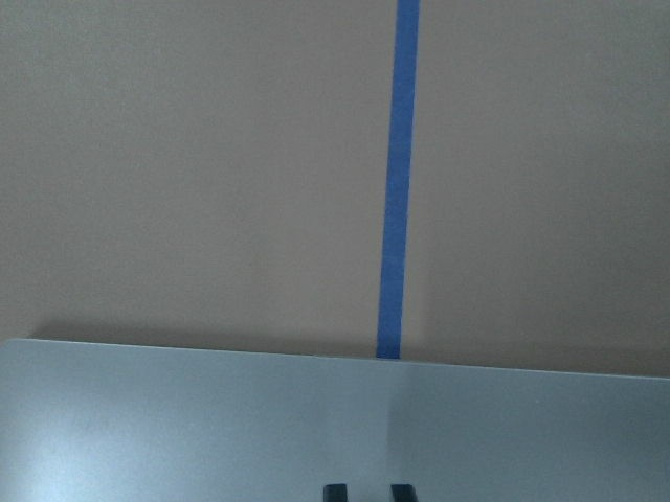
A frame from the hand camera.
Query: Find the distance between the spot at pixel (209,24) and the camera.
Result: That's 0.220 m.
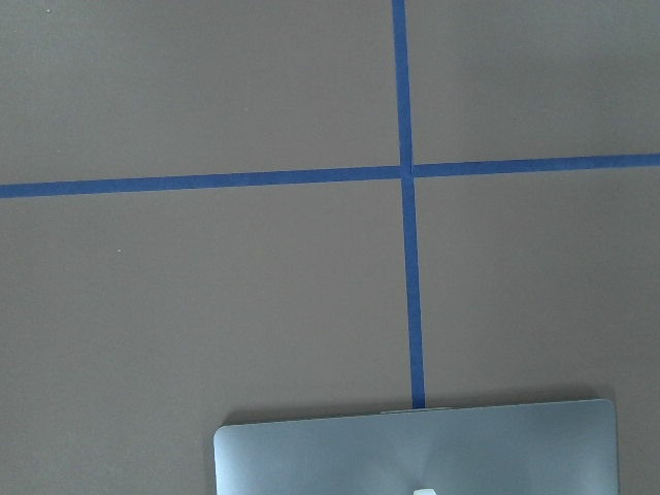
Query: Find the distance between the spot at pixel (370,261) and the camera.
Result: That's 0.370 m.
